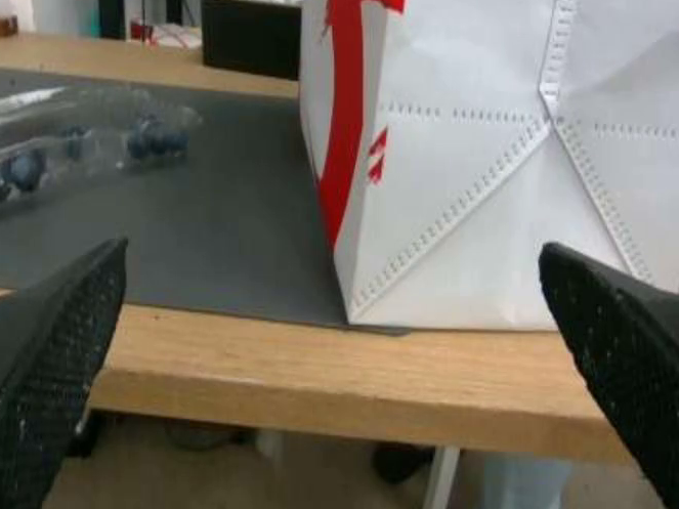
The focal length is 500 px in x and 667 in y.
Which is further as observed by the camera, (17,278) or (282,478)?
(282,478)

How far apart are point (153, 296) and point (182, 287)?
1.9 centimetres

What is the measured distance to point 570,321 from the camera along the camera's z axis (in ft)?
0.377

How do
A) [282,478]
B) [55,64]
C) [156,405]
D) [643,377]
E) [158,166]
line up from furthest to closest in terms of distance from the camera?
[282,478] → [55,64] → [158,166] → [156,405] → [643,377]

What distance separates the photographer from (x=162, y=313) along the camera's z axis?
0.275 m

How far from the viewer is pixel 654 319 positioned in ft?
0.300

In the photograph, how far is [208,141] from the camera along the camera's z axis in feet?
1.594

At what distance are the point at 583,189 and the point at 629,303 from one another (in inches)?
7.98

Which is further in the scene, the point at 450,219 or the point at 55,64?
the point at 55,64

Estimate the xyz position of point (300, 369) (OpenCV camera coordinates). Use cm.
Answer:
(-2.1, 4.4, 25.6)

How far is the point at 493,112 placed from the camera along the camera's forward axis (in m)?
0.255

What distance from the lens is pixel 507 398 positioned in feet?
0.851

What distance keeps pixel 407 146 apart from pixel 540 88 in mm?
71

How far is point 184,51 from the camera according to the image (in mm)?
794

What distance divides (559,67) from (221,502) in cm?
102.9

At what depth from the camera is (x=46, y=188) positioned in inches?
14.37

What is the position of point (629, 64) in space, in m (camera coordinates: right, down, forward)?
(0.143, -0.071, 0.259)
